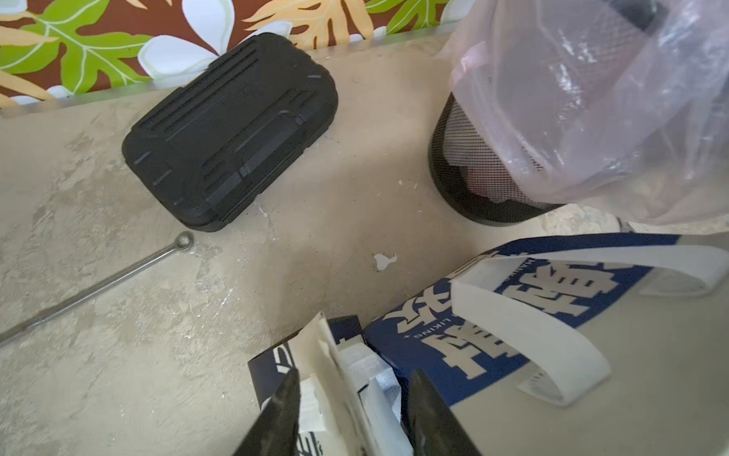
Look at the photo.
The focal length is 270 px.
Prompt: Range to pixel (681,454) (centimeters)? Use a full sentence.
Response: Pixel (681,454) has a depth from the camera of 8.1 cm.

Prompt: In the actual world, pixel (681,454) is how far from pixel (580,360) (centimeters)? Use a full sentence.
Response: The direct distance between pixel (681,454) and pixel (580,360) works out to 3.8 cm.

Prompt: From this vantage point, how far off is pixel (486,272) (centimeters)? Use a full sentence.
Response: The z-distance from the camera to pixel (486,272) is 24.8 cm.

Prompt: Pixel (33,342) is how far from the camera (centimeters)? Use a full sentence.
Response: From where the picture was taken, pixel (33,342) is about 28.5 cm away.

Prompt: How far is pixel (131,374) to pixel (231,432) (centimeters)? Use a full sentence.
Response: The straight-line distance between pixel (131,374) and pixel (231,432) is 12.4 cm.

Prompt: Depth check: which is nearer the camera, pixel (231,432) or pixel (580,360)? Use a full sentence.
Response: Between pixel (231,432) and pixel (580,360), the one closer to the camera is pixel (580,360).

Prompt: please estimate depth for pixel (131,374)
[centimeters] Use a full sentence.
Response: From where the picture was taken, pixel (131,374) is about 28.9 cm away.

